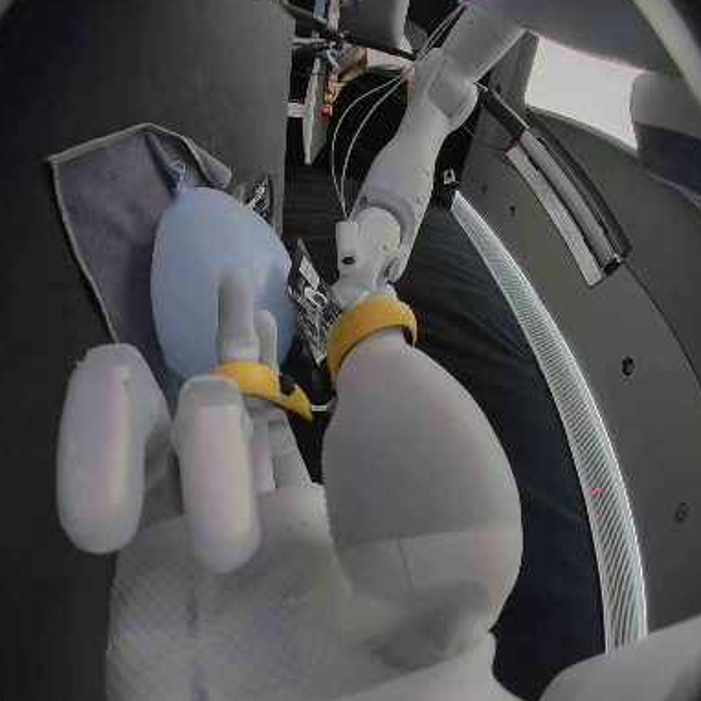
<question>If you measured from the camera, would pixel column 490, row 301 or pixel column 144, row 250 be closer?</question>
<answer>pixel column 144, row 250</answer>
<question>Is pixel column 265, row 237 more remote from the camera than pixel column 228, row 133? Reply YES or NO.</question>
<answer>NO</answer>
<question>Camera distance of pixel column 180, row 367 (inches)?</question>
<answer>7.8</answer>
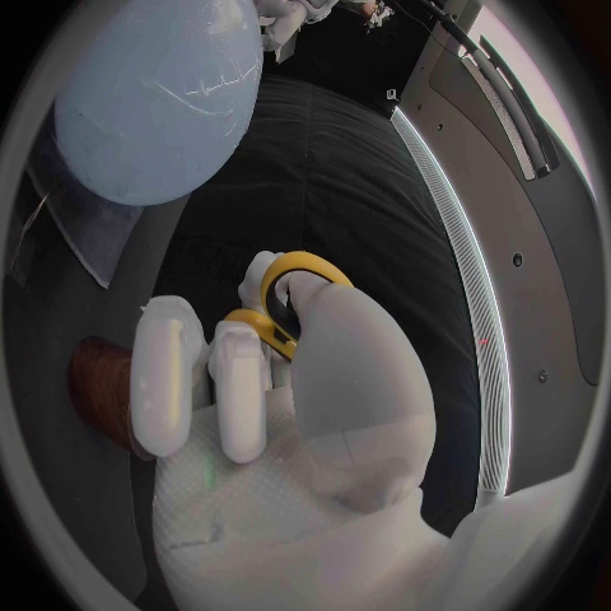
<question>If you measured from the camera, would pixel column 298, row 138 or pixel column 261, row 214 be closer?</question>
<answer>pixel column 261, row 214</answer>
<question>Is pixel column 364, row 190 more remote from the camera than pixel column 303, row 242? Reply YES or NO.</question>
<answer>YES</answer>
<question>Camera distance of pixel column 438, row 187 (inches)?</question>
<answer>46.0</answer>
